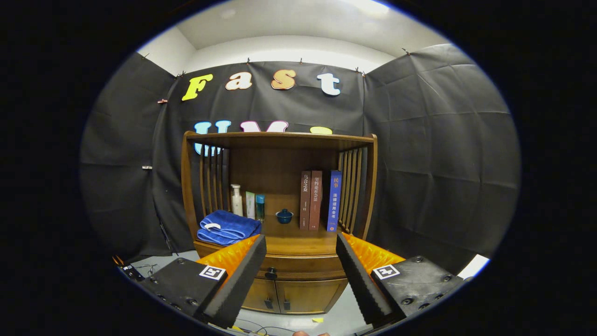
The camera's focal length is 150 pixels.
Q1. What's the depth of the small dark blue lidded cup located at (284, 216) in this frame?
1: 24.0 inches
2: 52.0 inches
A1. 1

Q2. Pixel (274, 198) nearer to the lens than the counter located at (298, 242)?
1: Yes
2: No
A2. 2

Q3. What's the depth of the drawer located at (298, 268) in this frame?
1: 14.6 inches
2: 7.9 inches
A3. 1

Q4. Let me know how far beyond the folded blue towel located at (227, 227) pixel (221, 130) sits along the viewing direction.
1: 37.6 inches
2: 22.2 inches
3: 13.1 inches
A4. 2

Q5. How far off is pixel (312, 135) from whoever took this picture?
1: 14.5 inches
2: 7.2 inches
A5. 1

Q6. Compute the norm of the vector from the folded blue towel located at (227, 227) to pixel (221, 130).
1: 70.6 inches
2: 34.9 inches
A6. 2

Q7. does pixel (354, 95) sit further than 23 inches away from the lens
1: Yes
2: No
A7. 1

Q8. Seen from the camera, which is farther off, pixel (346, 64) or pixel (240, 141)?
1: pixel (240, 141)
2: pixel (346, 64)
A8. 2

